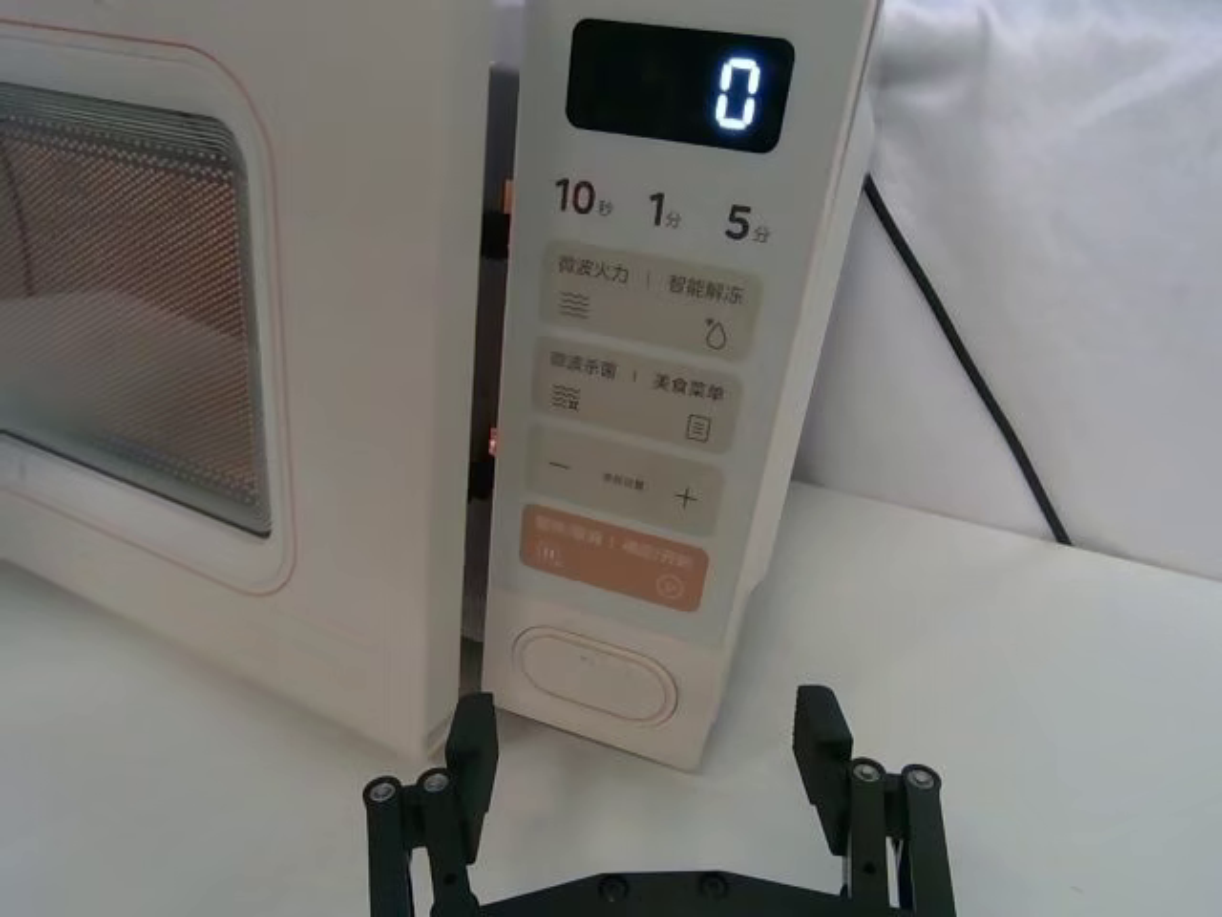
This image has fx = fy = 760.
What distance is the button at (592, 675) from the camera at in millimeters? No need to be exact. about 248 mm
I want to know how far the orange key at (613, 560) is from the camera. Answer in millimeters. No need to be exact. about 228 mm
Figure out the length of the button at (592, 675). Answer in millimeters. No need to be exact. about 57 mm
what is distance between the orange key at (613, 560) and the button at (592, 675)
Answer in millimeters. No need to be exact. about 46 mm
